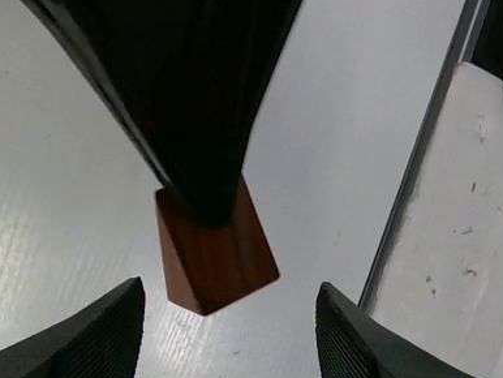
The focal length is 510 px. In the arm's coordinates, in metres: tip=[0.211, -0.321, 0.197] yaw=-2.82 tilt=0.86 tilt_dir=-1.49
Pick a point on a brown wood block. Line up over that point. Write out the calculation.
Brown wood block: at (215, 265)
Going straight down, the gripper lands at: (219, 283)
Error right in the image ≈ -0.001 m
Error up in the image ≈ 0.006 m
Image right, in the arm's axes = (cos(yaw), sin(yaw)) = (cos(-2.82), sin(-2.82)) = (-0.949, -0.316)
Image up, in the arm's axes = (-sin(yaw), cos(yaw)) = (0.316, -0.949)
Move = error right * image right + error up * image up = -0.001 * (-0.949, -0.316) + 0.006 * (0.316, -0.949) = (0.003, -0.005) m
Goal = tip + move = (0.211, -0.321) + (0.003, -0.005) = (0.214, -0.326) m
Length of the move = sqrt(0.003^2 + (-0.005)^2) = 0.006 m
Lined up before the move (within 0.02 m)? 0.006 < 0.02, so yes
